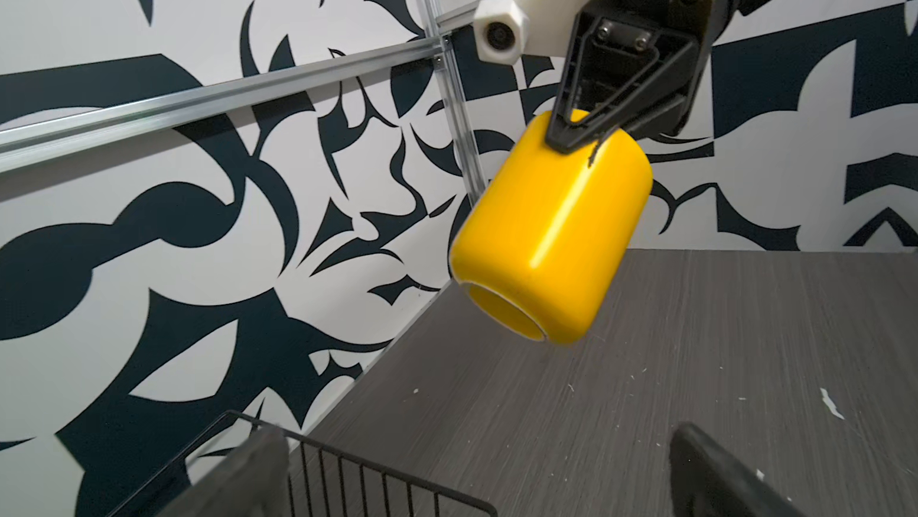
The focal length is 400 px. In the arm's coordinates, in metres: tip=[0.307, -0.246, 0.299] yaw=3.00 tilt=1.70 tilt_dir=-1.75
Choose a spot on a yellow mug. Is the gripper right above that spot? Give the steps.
Yellow mug: at (540, 242)
Where the gripper would land: below the picture
Offset right in the picture ≈ 0.035 m
Offset up in the picture ≈ 0.098 m
Picture right, in the arm's axes = (cos(yaw), sin(yaw)) = (cos(3.00), sin(3.00)) = (-0.990, 0.141)
Picture up, in the arm's axes = (-sin(yaw), cos(yaw)) = (-0.141, -0.990)
Move = offset right × picture right + offset up × picture up = 0.035 × (-0.990, 0.141) + 0.098 × (-0.141, -0.990) = (-0.048, -0.092) m
Goal = tip + move = (0.307, -0.246) + (-0.048, -0.092) = (0.259, -0.338) m
Distance to move = √((-0.048)² + (-0.092)²) = 0.104 m
Lined up (within 0.02 m)? 0.104 ≥ 0.02, so no
